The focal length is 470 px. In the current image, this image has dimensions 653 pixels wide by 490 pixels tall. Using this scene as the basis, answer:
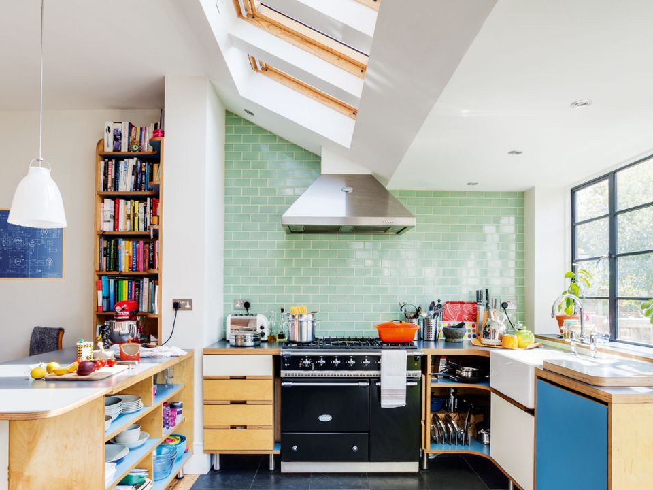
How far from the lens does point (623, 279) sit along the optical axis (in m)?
3.52

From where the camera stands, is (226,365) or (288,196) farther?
(288,196)

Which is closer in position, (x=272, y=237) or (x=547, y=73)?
(x=547, y=73)

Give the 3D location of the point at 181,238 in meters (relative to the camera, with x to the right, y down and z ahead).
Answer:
(-1.14, -0.05, 3.69)

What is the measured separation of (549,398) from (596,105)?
165cm

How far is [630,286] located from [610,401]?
63.2 inches

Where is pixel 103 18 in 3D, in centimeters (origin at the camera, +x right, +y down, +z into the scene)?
(-136, -138, 286)

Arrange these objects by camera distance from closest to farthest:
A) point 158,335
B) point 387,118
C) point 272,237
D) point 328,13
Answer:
point 328,13 → point 387,118 → point 158,335 → point 272,237

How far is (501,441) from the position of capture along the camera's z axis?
11.3ft

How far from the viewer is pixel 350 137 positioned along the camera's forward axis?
392 cm

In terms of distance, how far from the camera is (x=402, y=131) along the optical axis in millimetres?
3077

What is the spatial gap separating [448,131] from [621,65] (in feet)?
3.35

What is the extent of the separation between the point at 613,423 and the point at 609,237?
2001mm

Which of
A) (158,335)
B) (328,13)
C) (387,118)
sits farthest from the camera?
(158,335)

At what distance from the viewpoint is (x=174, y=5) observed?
271 centimetres

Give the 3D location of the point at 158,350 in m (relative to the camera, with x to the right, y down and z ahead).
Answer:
(-1.19, 0.75, 3.33)

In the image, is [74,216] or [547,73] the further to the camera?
[74,216]

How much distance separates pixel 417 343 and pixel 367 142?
1760 mm

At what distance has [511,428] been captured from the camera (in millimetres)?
3297

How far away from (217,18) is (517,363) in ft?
9.82

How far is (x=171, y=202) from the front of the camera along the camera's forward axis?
3.70m

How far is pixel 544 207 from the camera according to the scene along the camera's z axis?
4400 millimetres

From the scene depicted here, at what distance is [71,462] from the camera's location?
2.08 m
